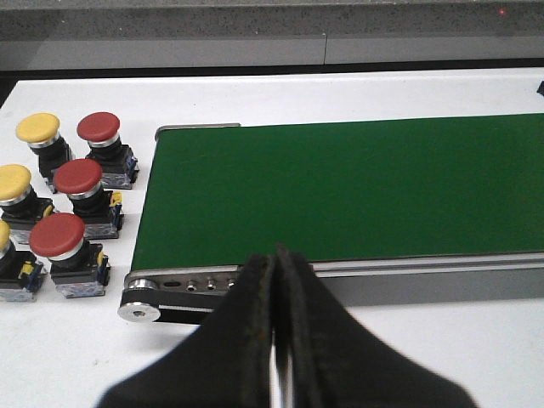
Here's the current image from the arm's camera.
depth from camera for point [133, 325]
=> 33.7 cm
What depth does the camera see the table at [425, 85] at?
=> 54.9 cm
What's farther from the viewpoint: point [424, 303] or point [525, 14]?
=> point [525, 14]
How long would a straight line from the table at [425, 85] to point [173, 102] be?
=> 32.7 cm
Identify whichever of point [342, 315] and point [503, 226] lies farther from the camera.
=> point [503, 226]
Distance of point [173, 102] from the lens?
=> 53.2 cm
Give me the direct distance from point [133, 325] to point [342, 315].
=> 30.0 cm
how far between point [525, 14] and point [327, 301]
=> 56.7 cm
